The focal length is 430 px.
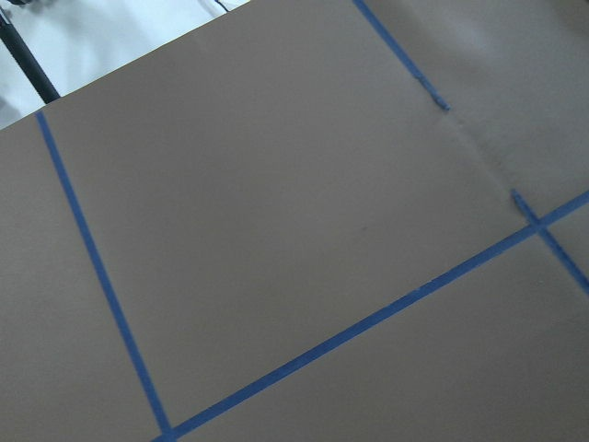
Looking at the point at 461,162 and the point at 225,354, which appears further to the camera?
the point at 461,162

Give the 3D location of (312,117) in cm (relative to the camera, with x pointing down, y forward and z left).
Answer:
(-11.6, 46.8, -1.9)

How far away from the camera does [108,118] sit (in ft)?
1.624

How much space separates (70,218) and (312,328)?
0.285m

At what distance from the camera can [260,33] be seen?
508 mm

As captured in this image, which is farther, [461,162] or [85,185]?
[85,185]

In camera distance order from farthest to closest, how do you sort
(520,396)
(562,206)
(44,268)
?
(44,268) → (562,206) → (520,396)

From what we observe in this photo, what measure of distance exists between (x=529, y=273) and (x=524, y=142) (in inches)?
5.30

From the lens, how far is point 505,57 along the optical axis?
0.465 metres

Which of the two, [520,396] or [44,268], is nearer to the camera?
[520,396]

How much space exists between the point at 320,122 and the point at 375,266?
168mm

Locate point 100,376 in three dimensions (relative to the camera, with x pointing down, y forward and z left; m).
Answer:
(0.146, 0.410, 0.186)

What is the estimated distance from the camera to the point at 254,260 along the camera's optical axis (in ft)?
1.403

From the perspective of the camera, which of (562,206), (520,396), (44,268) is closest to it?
(520,396)

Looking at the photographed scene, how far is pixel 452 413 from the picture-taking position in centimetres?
36.9

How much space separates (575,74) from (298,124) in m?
0.298

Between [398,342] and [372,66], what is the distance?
297 millimetres

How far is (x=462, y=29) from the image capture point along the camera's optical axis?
0.481 m

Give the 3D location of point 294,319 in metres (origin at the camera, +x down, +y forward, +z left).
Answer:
(0.091, 0.406, 0.000)

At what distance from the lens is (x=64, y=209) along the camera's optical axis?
18.37 inches

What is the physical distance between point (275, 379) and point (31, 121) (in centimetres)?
41.2

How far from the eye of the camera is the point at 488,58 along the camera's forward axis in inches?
18.36

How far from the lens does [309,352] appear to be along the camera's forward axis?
1.301 feet
